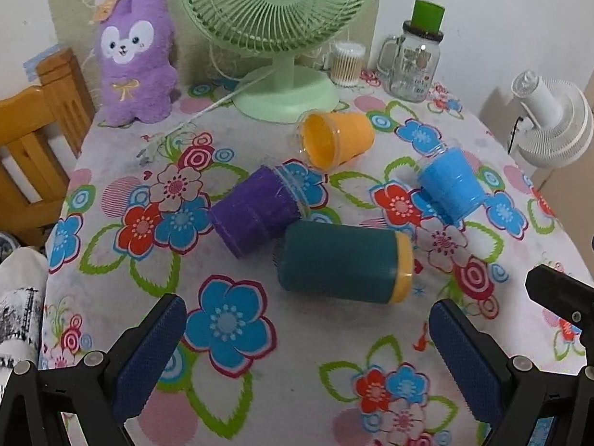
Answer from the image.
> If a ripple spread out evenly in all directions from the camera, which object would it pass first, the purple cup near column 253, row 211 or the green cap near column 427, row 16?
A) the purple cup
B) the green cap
A) the purple cup
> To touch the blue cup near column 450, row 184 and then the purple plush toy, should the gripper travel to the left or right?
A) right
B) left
B) left
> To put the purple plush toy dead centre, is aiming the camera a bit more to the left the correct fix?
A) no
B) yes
B) yes
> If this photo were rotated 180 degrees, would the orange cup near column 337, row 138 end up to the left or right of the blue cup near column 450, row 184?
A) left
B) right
B) right
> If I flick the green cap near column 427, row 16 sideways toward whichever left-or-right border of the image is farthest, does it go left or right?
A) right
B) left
B) left
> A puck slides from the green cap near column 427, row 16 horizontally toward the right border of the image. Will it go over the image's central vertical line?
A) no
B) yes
A) no
